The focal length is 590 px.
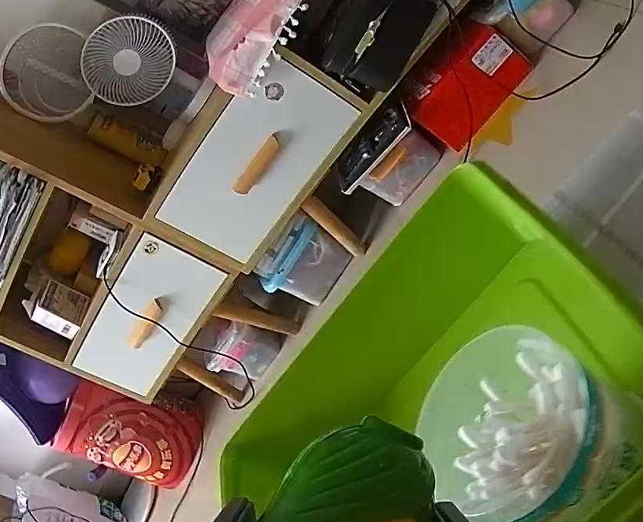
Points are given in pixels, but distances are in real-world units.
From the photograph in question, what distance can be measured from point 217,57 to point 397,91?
0.327 m

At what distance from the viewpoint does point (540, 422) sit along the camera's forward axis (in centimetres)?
16.5

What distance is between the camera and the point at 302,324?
1.236 meters

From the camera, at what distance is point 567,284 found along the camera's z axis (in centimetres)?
28.3

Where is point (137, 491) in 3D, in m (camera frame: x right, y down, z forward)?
(-0.555, 0.665, 1.587)

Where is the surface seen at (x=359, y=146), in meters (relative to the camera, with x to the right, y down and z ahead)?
(0.068, -0.213, 1.067)

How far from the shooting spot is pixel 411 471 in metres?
0.118

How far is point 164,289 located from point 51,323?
0.261 metres

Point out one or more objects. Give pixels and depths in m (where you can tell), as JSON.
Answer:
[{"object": "swab tub", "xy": [522, 438], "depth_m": 0.167}, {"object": "green bin", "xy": [491, 209]}]

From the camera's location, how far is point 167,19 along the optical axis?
1094mm

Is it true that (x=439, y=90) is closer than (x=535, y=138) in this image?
No

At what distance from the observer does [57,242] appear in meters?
1.187

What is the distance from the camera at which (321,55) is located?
93.7 centimetres

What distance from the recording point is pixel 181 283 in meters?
1.098

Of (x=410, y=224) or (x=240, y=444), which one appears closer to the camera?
(x=410, y=224)

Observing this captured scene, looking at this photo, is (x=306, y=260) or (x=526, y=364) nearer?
(x=526, y=364)

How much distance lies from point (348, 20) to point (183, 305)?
23.94 inches

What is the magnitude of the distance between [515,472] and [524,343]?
0.044 metres
